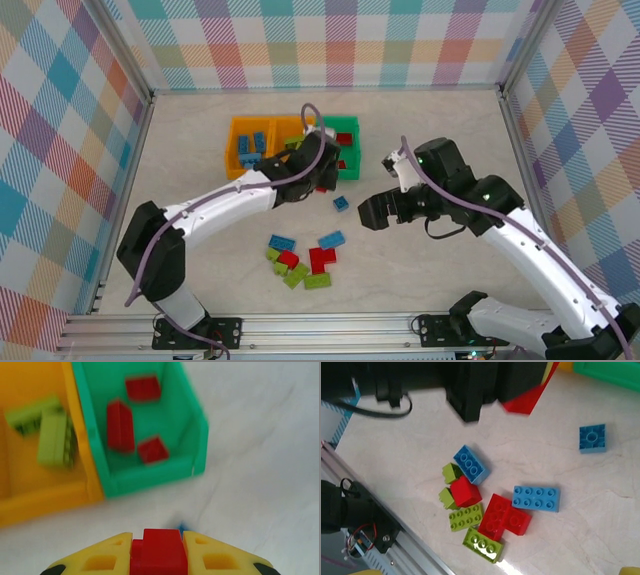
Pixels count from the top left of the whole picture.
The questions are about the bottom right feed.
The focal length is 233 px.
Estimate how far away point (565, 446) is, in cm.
33.3
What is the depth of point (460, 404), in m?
0.15
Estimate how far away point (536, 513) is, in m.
0.34
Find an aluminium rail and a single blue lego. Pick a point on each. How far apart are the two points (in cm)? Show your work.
Aluminium rail: pixel (428, 563), depth ≈ 41.4 cm
Single blue lego: pixel (593, 438), depth ≈ 29.7 cm
Offset in the image plane ≈ 31.5 cm
Depth offset = 41.4 - 29.7 = 11.7 cm
Straight-line distance = √(offset in the image plane² + depth offset²) = √(31.5² + 11.7²) = 33.6 cm
